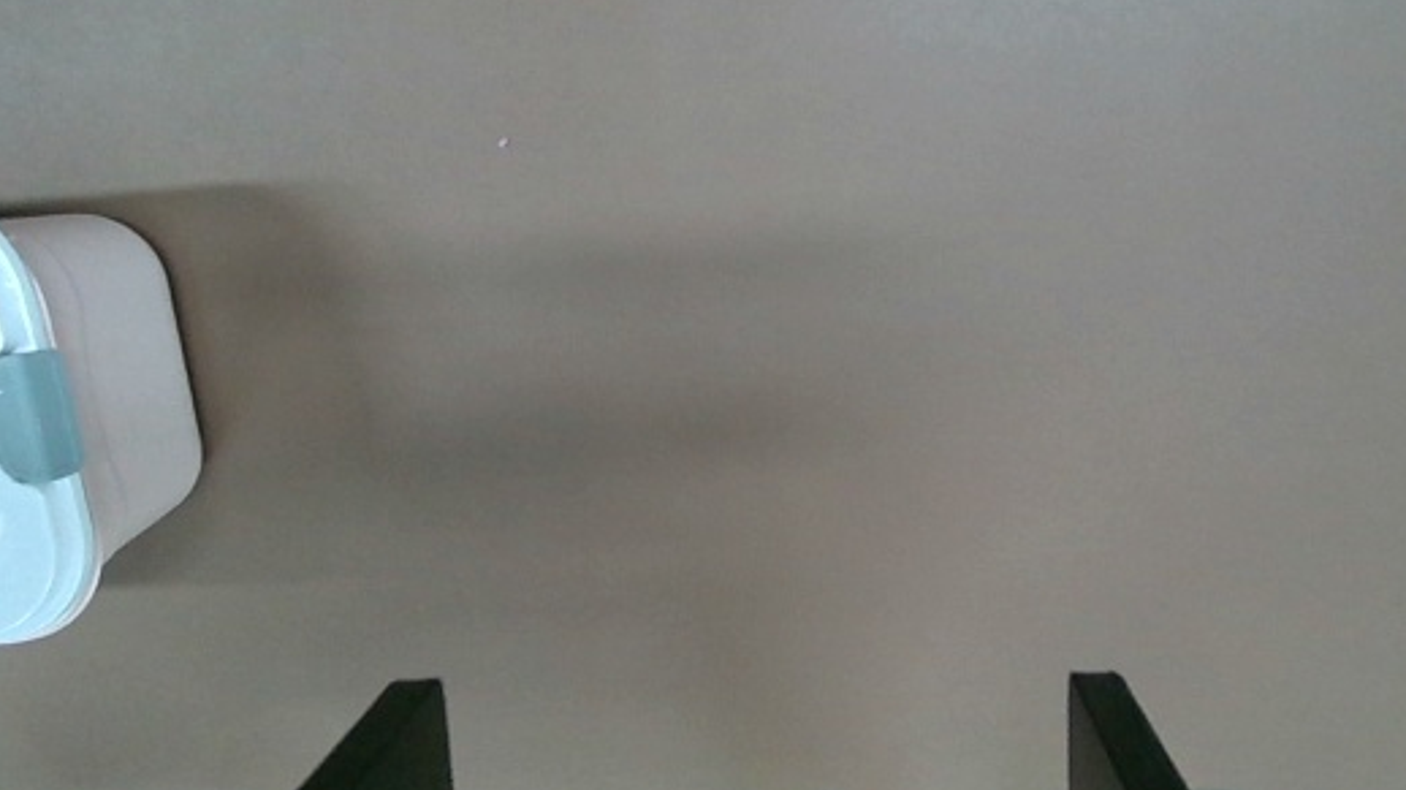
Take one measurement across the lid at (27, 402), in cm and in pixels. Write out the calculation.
Actual size ≈ 19.0 cm
Edge pixels: (27, 272), (27, 639)
Apparent size = 639 − 272 = 367 px
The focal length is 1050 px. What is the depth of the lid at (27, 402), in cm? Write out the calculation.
Distance = focal length × actual size ÷ apparent size = 1050 × 19.0 ÷ 367 = 54.4 cm
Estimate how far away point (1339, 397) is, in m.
0.629
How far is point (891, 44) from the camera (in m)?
0.600
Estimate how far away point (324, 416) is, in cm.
67.2
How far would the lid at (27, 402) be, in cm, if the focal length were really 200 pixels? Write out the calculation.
Distance = focal length × actual size ÷ apparent size = 200 × 19.0 ÷ 367 = 10.4 cm
